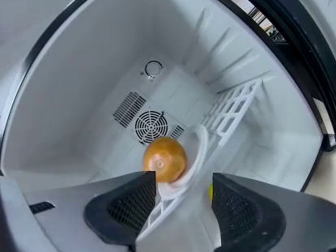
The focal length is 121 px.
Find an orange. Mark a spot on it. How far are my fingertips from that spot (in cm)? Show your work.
Where the fingertips would meet: at (176, 172), depth ≈ 10.7 cm
Orange: at (164, 159), depth ≈ 15.9 cm
Forward = object depth − fingertip depth = 15.9 − 10.7 = 5.2 cm
Right of the fingertips ≈ -1.9 cm
Down from the fingertips ≈ 0.7 cm
Straight-line distance = √(forward² + right² + down²) = √(5.2² + (-1.9)² + 0.7²) = 5.6 cm
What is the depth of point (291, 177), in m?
0.172
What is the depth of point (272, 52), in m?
0.124
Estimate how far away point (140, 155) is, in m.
0.293
